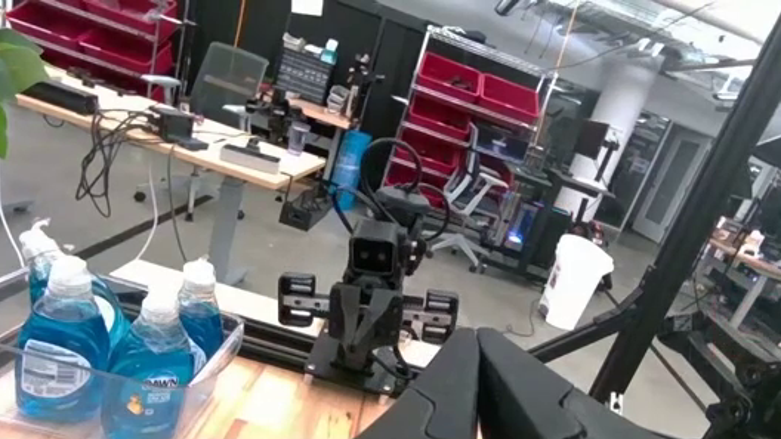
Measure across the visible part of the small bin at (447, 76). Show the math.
True size: about 56.2 cm
Opposite edges: (420, 66), (479, 89)
Size in the image = sqrt((479 - 420)^2 + (89 - 66)^2) = 63 px
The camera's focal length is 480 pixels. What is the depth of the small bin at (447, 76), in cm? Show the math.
Depth = focal length * true size / size in the image = 480 * 56.2 / 63 = 428.2 cm
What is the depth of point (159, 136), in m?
1.766
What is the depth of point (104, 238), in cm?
254.9
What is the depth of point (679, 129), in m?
4.755
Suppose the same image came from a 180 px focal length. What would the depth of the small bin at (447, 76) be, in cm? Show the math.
Depth = focal length * true size / size in the image = 180 * 56.2 / 63 = 160.6 cm
